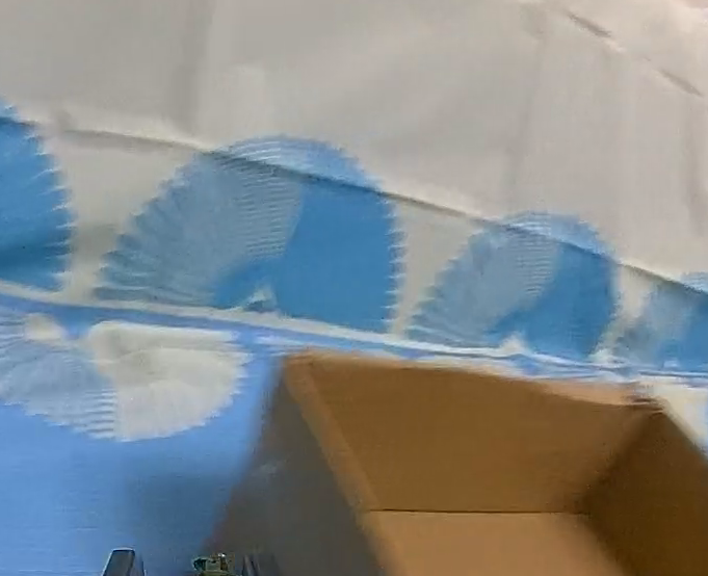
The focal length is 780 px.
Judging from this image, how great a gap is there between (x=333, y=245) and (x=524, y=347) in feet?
0.877

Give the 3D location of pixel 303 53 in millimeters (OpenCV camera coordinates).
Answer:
(-35, -186, 594)

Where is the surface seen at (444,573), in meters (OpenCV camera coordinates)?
(0.056, 0.161, 0.424)

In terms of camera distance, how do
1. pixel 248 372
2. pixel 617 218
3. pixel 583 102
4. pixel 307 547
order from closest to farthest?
pixel 307 547
pixel 248 372
pixel 583 102
pixel 617 218

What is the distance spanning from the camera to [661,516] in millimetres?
473

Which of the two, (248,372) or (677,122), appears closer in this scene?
(248,372)

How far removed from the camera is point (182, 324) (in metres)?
0.602

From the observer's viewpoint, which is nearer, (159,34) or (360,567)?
(360,567)

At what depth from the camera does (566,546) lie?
0.487 m

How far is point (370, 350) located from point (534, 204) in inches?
8.91

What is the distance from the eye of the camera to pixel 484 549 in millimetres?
457

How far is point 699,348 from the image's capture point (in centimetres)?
97.4

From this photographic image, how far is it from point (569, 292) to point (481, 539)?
0.402m

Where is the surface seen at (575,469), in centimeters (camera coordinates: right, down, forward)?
(15.4, 11.7, 50.2)

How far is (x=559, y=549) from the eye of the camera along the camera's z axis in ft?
1.581

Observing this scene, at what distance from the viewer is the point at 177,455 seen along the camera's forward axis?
473 mm

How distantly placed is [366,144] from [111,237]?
0.742 ft

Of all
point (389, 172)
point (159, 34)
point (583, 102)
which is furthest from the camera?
point (583, 102)

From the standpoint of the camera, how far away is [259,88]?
22.97 inches

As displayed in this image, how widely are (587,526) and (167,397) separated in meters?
0.311

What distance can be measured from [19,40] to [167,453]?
0.303 meters

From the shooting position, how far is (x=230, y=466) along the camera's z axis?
48.3cm

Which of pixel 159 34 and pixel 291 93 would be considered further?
pixel 291 93
